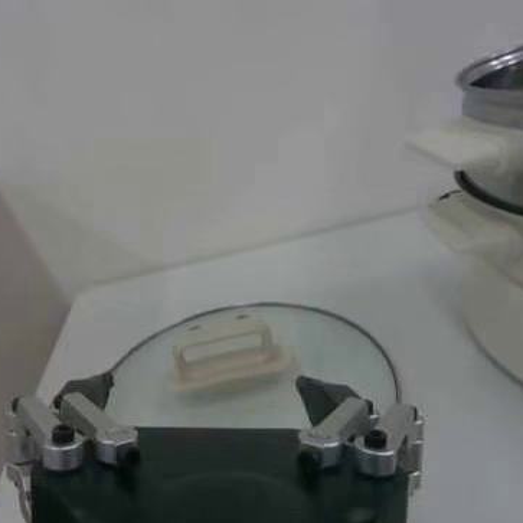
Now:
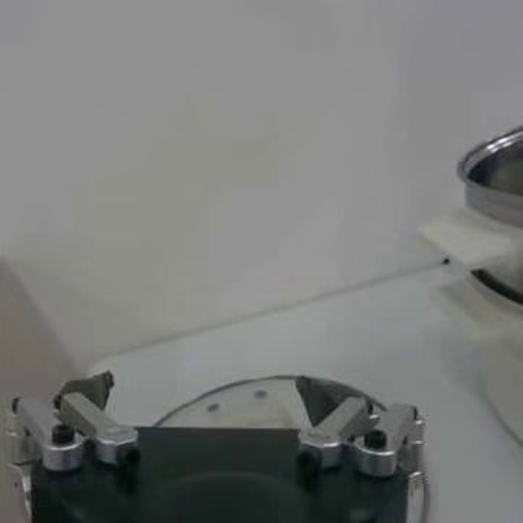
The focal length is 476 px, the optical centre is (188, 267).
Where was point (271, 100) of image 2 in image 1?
[271, 20]
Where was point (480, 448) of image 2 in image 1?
[456, 368]
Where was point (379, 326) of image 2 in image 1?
[366, 260]
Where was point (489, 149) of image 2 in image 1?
[492, 65]
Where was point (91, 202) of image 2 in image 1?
[80, 122]
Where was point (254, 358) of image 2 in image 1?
[239, 287]
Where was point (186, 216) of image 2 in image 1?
[177, 142]
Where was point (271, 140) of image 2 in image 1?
[269, 64]
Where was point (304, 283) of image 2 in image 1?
[294, 218]
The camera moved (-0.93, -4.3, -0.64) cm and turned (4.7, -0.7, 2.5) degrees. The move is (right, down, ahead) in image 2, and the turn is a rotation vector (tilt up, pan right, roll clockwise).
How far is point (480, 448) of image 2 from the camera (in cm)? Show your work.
Match in image 1: (456, 368)
Lens distortion: small
Without the rotation = (456, 368) rotated by (-4.7, 0.7, -2.5) degrees = (474, 398)
Shift in y = 398 − 448 = -50 px
Pixels from centre = 398 − 267 = 131 px
Depth = (focal length × move down − pixels from centre × move ahead) / shift = (476 × (-4.3) − 131 × (-0.64)) / (-50) = (-2046.8 − (-83.84)) / (-50) = -1962.96 / (-50) = 39.3 cm
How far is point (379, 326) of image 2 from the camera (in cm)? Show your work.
Match in image 1: (366, 260)
Lens distortion: small
Without the rotation = (366, 260) rotated by (-4.7, 0.7, -2.5) degrees = (373, 291)
Shift in y = 291 − 326 = -35 px
Pixels from centre = 291 − 267 = 24 px
Depth = (focal length × move down − pixels from centre × move ahead) / shift = (476 × (-4.3) − 24 × (-0.64)) / (-35) = (-2046.8 − (-15.36)) / (-35) = -2031.44 / (-35) = 58.0 cm
